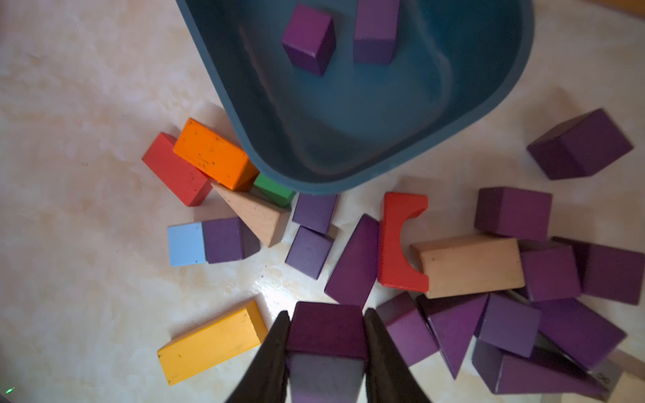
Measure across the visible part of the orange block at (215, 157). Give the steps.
Real span ≈ 2.9 cm
Edges: (205, 173), (227, 140)
Span in pixels = √((227 - 205)² + (173 - 140)²) = 40 px
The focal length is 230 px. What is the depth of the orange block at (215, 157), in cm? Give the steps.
Distance = focal length · real span / span in pixels = 230 · 2.9 / 40 = 16.7 cm
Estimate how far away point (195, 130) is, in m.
0.173
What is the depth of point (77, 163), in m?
0.219
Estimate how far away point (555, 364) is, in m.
0.144
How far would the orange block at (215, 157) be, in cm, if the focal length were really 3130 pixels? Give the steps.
Distance = focal length · real span / span in pixels = 3130 · 2.9 / 40 = 226.9 cm
